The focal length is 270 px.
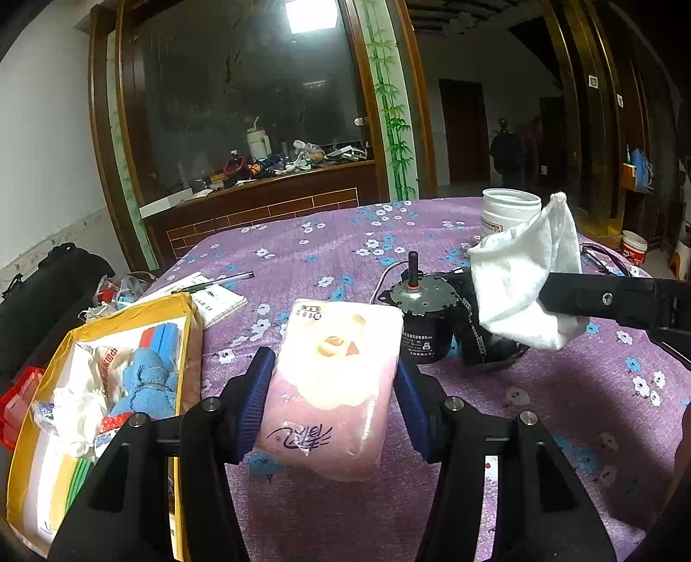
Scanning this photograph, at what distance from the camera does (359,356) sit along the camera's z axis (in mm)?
106

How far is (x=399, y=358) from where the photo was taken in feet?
0.35

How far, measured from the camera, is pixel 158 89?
939mm

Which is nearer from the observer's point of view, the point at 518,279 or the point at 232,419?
the point at 232,419

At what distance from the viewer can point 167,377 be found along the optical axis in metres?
0.19

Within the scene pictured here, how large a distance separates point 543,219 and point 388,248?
34.5 cm

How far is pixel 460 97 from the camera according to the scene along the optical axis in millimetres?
3410

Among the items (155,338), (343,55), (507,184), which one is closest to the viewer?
(155,338)

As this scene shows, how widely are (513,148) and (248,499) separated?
3.50 m

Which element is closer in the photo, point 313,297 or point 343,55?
point 313,297

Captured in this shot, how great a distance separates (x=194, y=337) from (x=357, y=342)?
205 millimetres

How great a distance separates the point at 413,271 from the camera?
8.09 inches

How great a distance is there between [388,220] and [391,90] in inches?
38.59

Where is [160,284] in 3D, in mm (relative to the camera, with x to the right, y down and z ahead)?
(-321, 3, 428)

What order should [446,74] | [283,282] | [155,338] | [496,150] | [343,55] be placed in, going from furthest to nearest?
[446,74], [496,150], [343,55], [283,282], [155,338]

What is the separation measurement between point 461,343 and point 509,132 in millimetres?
3502

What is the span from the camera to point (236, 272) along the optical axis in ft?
1.45

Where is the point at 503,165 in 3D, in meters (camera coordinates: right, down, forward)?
(2.106, -1.441, 2.539)

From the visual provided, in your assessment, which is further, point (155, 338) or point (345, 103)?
point (345, 103)

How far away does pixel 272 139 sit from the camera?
46.09 inches

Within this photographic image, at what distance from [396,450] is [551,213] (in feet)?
0.54

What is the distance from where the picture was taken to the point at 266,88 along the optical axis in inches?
40.50

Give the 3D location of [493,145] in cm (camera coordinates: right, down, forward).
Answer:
(191.7, -162.7, 242.2)
